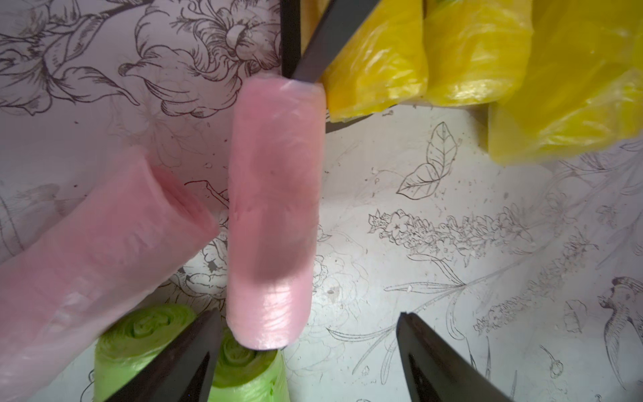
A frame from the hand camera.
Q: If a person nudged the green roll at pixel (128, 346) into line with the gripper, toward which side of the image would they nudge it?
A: right
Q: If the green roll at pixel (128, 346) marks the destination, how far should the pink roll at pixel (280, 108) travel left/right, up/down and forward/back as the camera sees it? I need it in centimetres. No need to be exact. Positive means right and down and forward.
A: [-7, +11, +0]
